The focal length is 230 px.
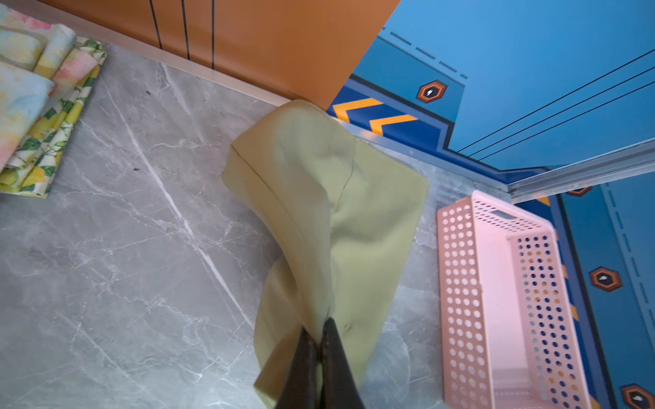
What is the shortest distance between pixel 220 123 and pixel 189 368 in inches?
11.40

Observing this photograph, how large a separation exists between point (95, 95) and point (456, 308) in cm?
58.7

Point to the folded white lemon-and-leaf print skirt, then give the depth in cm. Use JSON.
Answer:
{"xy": [53, 141], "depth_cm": 24.2}

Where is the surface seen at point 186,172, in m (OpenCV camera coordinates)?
(-0.173, -0.034, 0.299)

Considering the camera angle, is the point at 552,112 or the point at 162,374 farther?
the point at 552,112

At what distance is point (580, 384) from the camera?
15.46 inches

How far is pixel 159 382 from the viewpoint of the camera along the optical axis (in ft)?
0.782

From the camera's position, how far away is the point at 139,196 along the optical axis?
27.2cm

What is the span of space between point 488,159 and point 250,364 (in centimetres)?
62.3

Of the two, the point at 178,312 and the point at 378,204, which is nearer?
the point at 178,312

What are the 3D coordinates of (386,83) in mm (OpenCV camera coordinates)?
(108, -178, 373)

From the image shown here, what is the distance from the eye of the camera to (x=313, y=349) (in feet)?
0.243

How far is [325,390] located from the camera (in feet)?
0.212

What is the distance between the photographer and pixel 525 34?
28.9cm

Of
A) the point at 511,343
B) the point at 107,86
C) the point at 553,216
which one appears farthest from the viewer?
the point at 553,216

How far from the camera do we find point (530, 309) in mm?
476

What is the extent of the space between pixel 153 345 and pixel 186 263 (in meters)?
0.082

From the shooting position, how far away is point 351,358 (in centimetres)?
31.5
